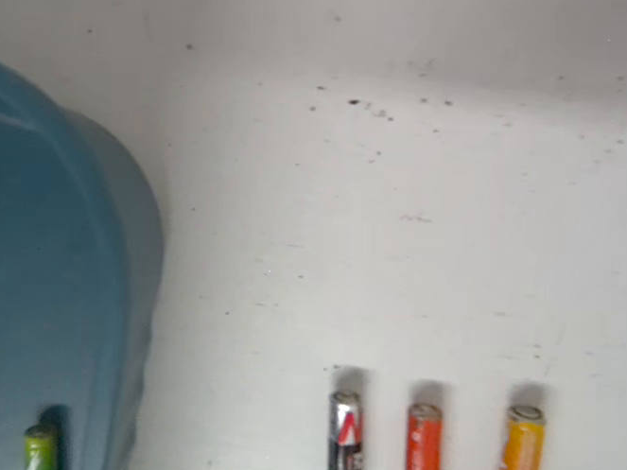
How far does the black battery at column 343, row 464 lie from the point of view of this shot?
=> It's roughly 19.3 cm from the lens.
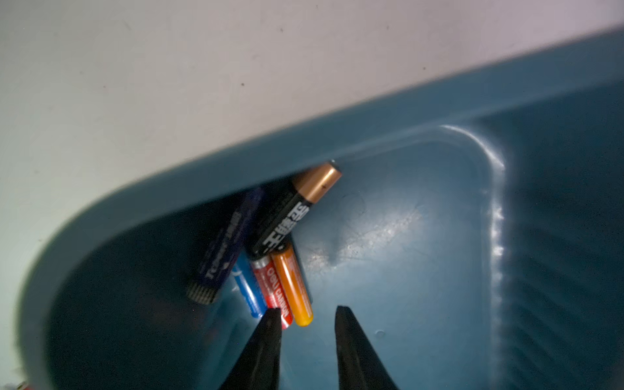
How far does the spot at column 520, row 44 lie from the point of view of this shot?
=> It's roughly 8.1 cm from the lens.
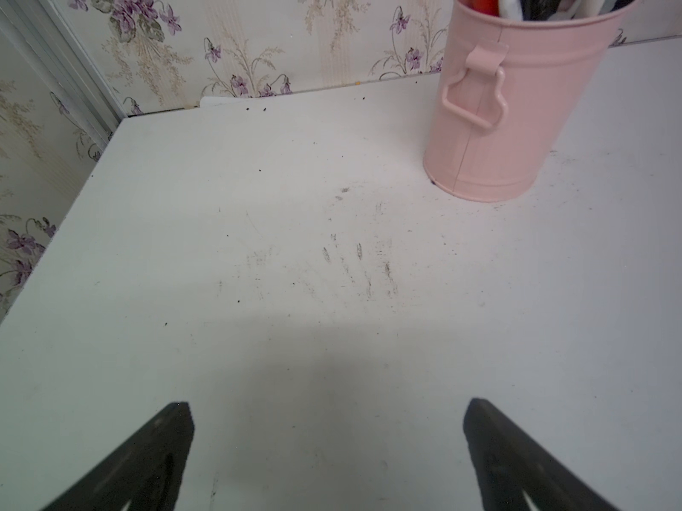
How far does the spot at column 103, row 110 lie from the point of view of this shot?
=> It's roughly 35.7 cm from the lens.
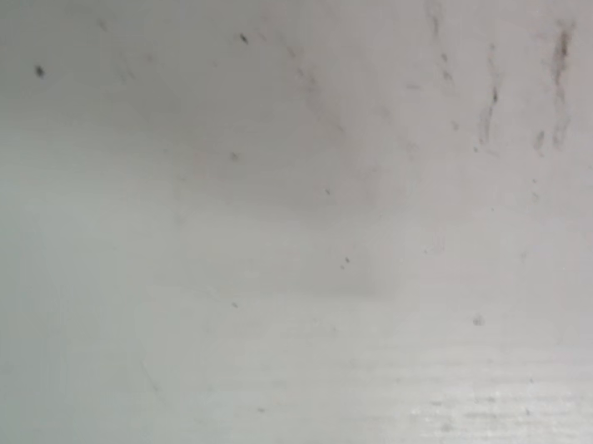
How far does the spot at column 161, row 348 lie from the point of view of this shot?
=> It's roughly 14.7 cm from the lens.
